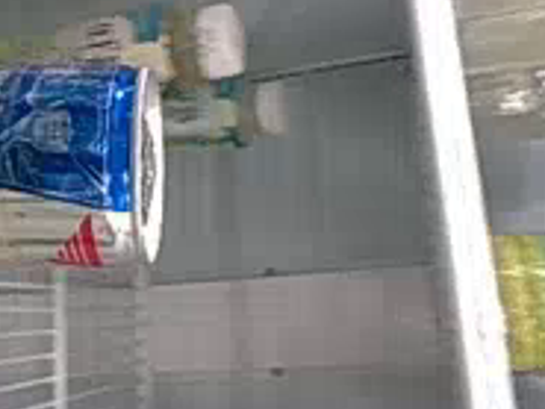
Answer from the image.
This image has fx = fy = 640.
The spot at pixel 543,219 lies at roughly twenty-three inches from the camera.
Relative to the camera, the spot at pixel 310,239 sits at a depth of twenty-four inches.
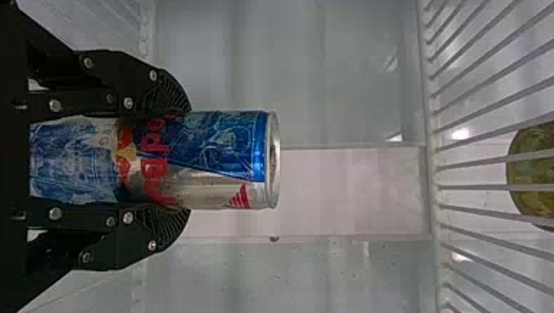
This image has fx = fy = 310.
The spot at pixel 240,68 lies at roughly thirteen inches from the camera.
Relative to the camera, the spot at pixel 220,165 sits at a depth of six inches.
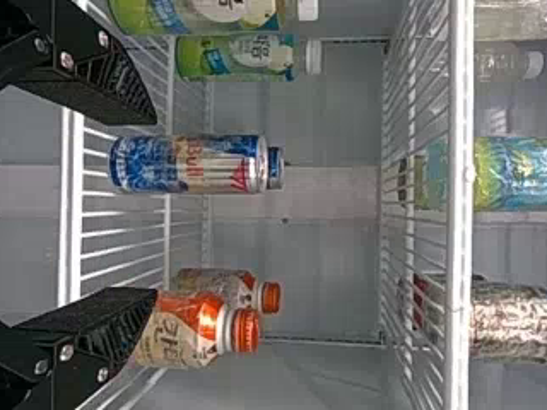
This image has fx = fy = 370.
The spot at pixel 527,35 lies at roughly twelve inches from the camera.
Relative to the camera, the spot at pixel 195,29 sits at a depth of thirteen inches.
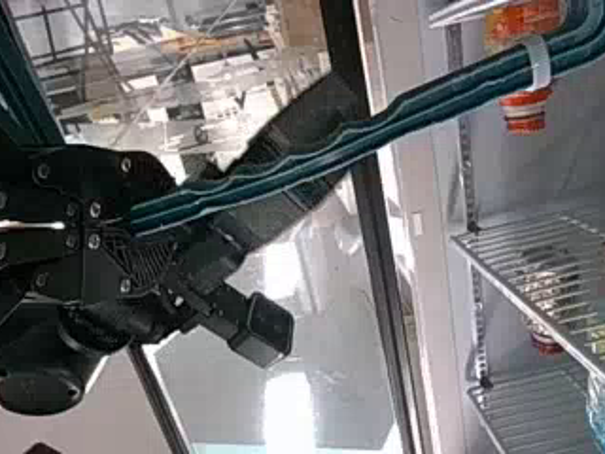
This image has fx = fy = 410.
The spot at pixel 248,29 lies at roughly twenty-one inches from the camera.
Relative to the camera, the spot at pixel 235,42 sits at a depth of twenty-two inches.
